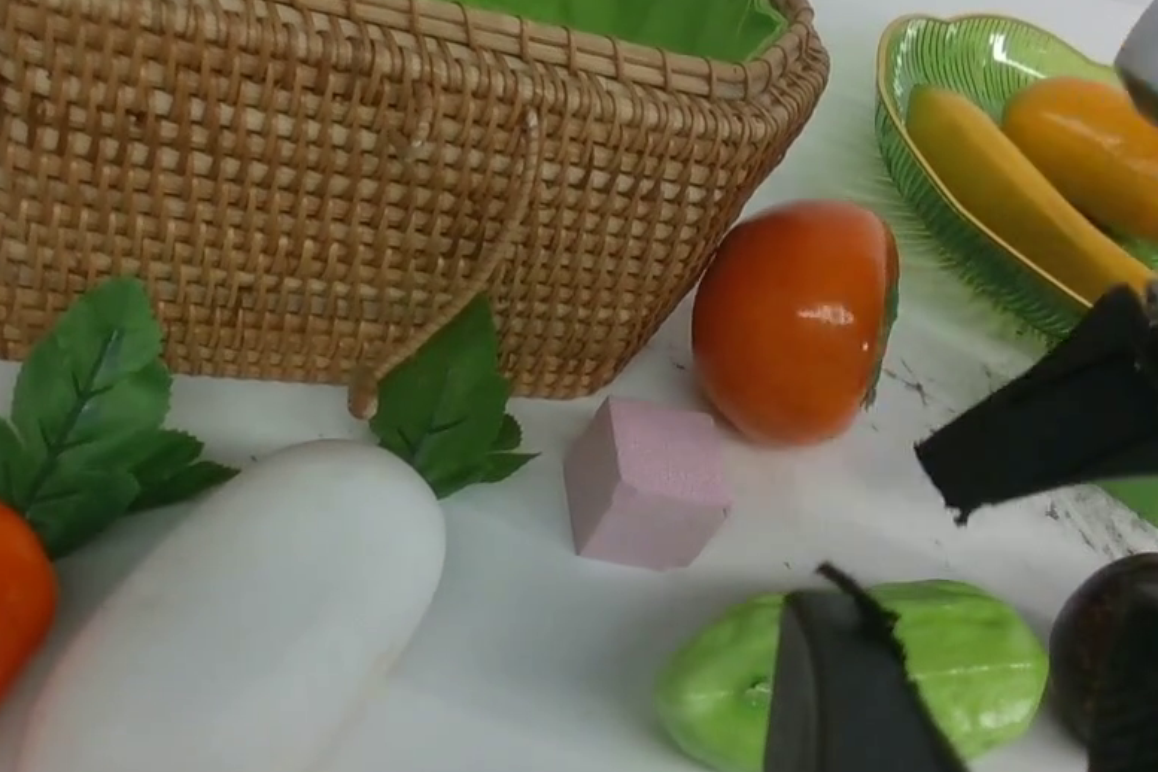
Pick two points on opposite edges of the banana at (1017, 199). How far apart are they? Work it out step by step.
Physical size ≈ 3.2 cm
Endpoints: (989, 230), (1043, 173)
Size in the image = √((1043 - 989)² + (230 - 173)²) = 79 px
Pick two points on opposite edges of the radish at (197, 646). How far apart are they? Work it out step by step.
Physical size ≈ 5.6 cm
Endpoints: (126, 579), (319, 759)
Size in the image = √((319 - 126)² + (759 - 579)²) = 264 px
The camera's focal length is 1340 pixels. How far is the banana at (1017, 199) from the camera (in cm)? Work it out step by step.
Depth = focal length × physical size / size in the image = 1340 × 3.2 / 79 = 54.3 cm
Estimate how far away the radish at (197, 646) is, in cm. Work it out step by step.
Depth = focal length × physical size / size in the image = 1340 × 5.6 / 264 = 28.4 cm
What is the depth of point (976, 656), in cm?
35.3
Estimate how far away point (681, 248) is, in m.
0.39
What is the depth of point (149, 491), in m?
0.33
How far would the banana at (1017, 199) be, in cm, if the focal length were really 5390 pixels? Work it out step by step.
Depth = focal length × physical size / size in the image = 5390 × 3.2 / 79 = 218.3 cm
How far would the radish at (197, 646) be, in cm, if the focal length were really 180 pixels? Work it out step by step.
Depth = focal length × physical size / size in the image = 180 × 5.6 / 264 = 3.8 cm
